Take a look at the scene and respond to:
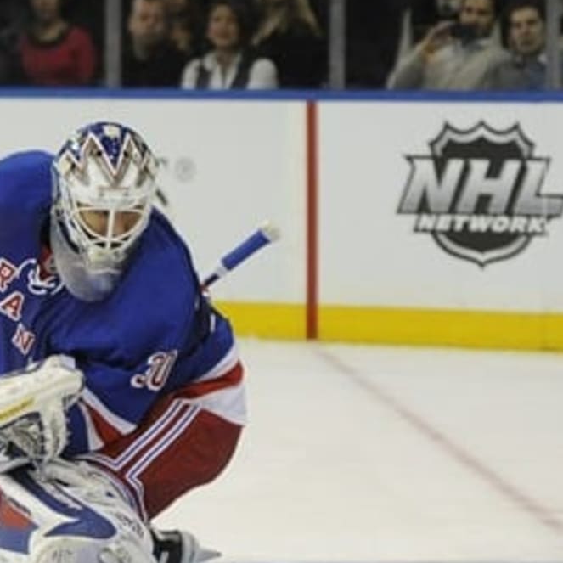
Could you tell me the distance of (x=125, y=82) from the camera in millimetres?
17494

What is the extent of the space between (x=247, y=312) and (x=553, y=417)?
3052 millimetres

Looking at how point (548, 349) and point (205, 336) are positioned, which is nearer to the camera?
point (205, 336)

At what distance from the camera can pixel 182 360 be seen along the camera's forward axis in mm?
8562

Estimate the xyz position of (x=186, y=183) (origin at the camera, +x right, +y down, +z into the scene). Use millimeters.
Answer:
(-251, -258, 16435)

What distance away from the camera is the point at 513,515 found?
1067 centimetres

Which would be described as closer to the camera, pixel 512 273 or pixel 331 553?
pixel 331 553

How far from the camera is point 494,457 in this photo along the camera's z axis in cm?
1221

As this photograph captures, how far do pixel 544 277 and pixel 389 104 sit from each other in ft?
2.27

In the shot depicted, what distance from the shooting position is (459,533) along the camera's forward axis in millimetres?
10216

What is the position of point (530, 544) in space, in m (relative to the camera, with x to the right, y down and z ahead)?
(0.40, 0.42, 10.01)

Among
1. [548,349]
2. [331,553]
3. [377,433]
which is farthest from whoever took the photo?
[548,349]

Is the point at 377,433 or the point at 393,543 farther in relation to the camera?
the point at 377,433

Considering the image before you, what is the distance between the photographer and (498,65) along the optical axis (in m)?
16.8

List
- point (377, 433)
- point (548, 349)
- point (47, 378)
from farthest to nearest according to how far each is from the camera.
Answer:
point (548, 349) > point (377, 433) > point (47, 378)

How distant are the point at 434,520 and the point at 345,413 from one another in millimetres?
3011

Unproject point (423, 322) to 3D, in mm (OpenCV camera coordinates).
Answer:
(369, 106, 16178)

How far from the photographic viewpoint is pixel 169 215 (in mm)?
16341

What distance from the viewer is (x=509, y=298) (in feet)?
52.8

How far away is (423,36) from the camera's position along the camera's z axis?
56.6ft

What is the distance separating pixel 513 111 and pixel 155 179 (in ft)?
26.8

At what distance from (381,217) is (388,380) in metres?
1.57

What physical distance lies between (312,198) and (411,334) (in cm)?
47
